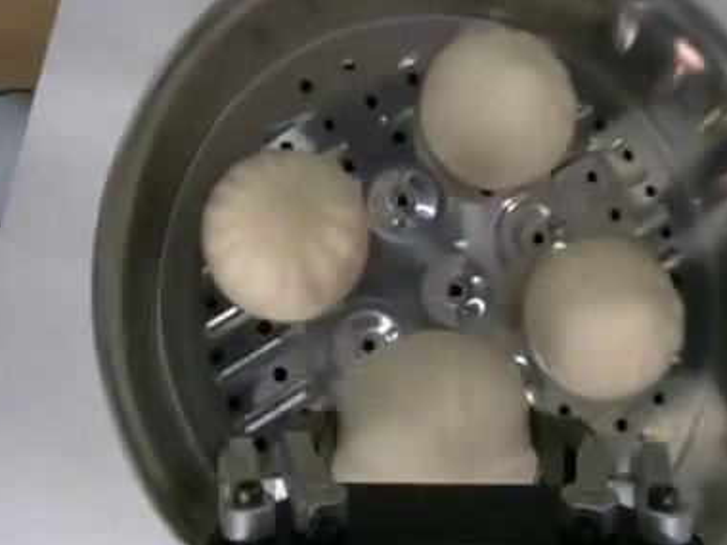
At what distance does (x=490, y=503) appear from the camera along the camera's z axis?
15.4 cm

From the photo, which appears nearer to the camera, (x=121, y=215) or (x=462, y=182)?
(x=121, y=215)

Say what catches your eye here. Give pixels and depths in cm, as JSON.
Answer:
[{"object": "steamed baozi", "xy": [435, 417], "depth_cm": 21.7}]

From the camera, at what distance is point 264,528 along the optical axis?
144 mm

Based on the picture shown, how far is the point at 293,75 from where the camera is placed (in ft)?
1.036

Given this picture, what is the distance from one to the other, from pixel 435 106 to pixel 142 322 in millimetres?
163

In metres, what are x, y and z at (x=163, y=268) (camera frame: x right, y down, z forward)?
(-0.089, -0.002, 0.285)

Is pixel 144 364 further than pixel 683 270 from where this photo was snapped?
No

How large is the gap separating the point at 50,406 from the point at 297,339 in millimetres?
224

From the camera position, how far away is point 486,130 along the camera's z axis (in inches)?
11.28

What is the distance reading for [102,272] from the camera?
23.2 cm

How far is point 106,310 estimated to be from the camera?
0.230 metres

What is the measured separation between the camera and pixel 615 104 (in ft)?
1.048

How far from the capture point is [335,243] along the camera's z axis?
27.2 cm

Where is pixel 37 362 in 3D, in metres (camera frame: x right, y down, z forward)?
(-0.218, 0.060, 0.433)

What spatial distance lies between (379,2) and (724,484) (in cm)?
26.6

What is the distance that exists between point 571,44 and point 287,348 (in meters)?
0.208

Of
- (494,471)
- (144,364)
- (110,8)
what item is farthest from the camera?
(110,8)
